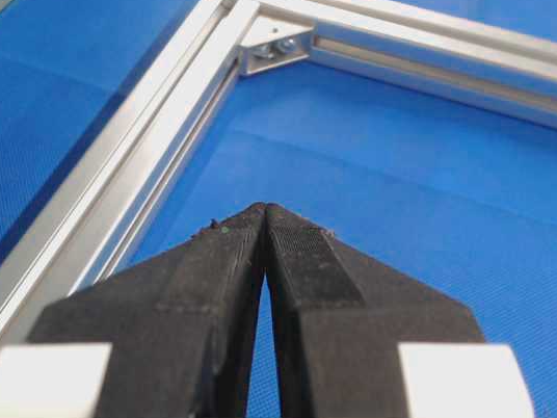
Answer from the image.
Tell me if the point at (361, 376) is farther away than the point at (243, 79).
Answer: no
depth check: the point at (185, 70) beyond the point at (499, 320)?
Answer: yes
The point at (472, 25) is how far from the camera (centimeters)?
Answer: 33.9 cm
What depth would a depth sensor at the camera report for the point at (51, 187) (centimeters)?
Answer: 28.3 cm
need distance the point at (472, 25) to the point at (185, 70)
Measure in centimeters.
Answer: 14.8 cm
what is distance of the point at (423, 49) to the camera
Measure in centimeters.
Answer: 32.6 cm
